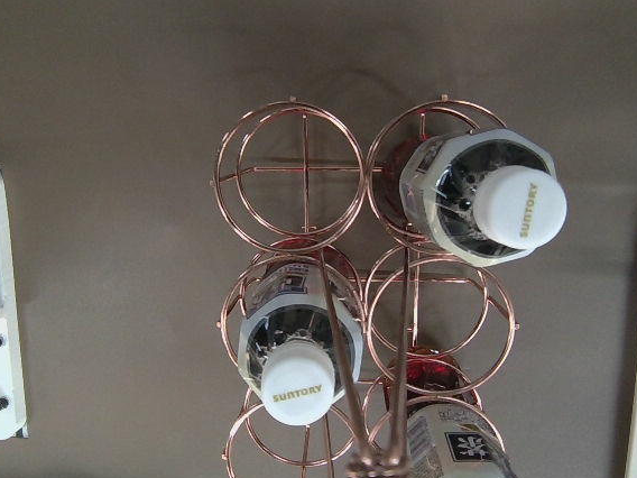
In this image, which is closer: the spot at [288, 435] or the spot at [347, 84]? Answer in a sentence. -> Comparing how far the spot at [288, 435] and the spot at [347, 84] are from the camera, the nearer is the spot at [347, 84].
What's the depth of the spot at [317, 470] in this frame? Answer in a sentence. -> Relative to the camera, the spot at [317, 470] sits at a depth of 467 millimeters.
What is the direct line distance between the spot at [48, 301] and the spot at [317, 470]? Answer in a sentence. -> The segment joining the spot at [48, 301] and the spot at [317, 470] has a length of 285 millimeters.
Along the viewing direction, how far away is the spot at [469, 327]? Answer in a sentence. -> From the look of it, the spot at [469, 327] is 422 millimeters from the camera.
